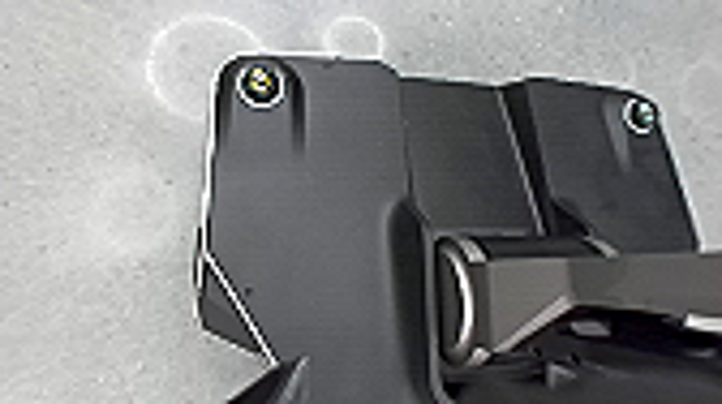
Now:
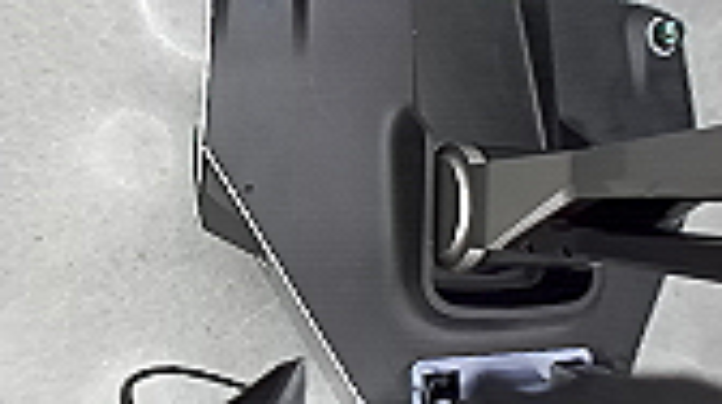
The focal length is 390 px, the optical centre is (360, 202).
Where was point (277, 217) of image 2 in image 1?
[278, 316]
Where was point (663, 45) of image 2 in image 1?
[641, 123]
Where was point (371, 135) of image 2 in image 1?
[370, 229]
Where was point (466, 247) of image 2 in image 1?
[472, 346]
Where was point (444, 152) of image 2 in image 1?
[443, 245]
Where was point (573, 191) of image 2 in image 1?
[573, 298]
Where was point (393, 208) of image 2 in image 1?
[395, 302]
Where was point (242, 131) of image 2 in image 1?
[243, 233]
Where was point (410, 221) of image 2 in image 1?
[413, 316]
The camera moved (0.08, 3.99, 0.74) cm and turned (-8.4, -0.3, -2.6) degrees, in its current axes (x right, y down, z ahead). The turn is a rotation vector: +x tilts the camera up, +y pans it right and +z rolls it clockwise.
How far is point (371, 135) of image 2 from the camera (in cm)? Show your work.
Match in image 1: (370, 229)
Lens distortion: small
With the camera's turn undone = (370, 229) rotated by (8.4, 0.3, 2.6) degrees = (372, 172)
Disparity in y = 172 - 135 = 37 px
Pixels from centre = 172 - 202 = -30 px
Depth = (focal length · move down - pixels from centre · move ahead) / disparity = (390 · 3.99 - (-30) · 0.74) / 37 = (1556.1 - (-22.2)) / 37 = 1578.3 / 37 = 42.7 cm
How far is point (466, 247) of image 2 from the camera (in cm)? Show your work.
Match in image 1: (472, 346)
Lens distortion: small
With the camera's turn undone = (472, 346) rotated by (8.4, 0.3, 2.6) degrees = (464, 289)
Disparity in y = 289 - 247 = 42 px
Pixels from centre = 289 - 202 = 87 px
Depth = (focal length · move down - pixels from centre · move ahead) / disparity = (390 · 3.99 - 87 · 0.74) / 42 = (1556.1 - 64.38) / 42 = 1491.72 / 42 = 35.5 cm
